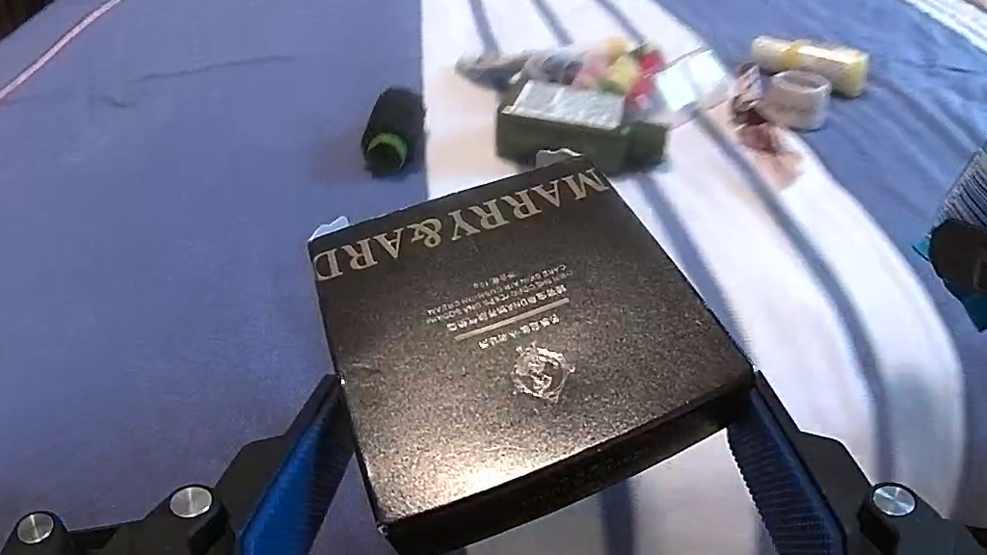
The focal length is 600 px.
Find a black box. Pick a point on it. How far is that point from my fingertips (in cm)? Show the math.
Where the fingertips would meet: at (545, 383), depth ≈ 13.1 cm
Black box: at (520, 348), depth ≈ 10.5 cm
Ahead = object depth − fingertip depth = 10.5 − 13.1 = -2.6 cm
Right of the fingertips ≈ -0.5 cm
Down from the fingertips ≈ -1.3 cm
Total distance = √(ahead² + right² + down²) = √((-2.6)² + (-0.5)² + (-1.3)²) = 2.9 cm
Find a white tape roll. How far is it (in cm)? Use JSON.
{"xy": [797, 95], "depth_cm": 31.6}
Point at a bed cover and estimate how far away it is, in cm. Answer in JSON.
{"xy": [59, 304], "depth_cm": 19.5}
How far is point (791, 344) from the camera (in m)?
0.204
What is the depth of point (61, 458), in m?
0.147
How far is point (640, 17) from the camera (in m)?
0.451
